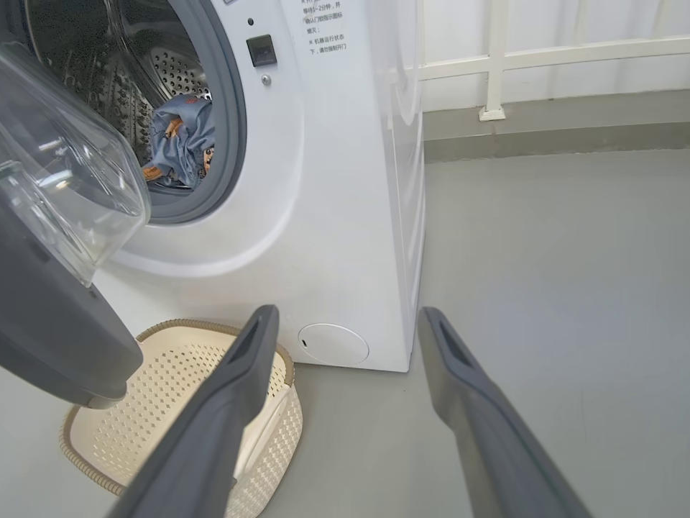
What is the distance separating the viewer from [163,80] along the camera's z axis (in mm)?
615

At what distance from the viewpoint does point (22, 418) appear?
23.86 inches

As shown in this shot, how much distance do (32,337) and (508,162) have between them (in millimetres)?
1031

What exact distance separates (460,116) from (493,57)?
0.584 feet

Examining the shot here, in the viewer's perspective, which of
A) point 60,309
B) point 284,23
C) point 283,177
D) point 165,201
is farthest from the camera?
point 165,201

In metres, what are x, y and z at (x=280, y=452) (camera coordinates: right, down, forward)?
(-0.078, 0.236, 0.417)

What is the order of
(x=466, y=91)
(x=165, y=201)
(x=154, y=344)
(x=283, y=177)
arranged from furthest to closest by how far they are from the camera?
(x=466, y=91) > (x=154, y=344) > (x=165, y=201) > (x=283, y=177)

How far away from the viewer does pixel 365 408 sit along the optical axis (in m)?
0.50

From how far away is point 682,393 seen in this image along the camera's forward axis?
429mm

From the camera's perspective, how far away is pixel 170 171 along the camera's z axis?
45.2 cm

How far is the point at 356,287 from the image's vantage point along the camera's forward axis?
16.42 inches

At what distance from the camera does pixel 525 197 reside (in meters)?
0.80

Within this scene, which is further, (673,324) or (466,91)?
(466,91)

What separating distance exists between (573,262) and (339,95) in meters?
0.57

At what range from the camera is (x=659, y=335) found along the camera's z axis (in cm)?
49.5

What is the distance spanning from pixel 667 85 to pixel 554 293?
31.50 inches

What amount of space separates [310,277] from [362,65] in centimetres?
24.0

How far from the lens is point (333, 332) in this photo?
1.591ft

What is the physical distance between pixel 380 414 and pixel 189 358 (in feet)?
1.05

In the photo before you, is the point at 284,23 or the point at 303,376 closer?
the point at 284,23

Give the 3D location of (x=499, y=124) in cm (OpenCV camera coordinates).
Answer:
(41.7, -36.4, 93.6)

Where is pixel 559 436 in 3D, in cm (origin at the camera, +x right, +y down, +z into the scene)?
(26.4, 21.8, 42.3)
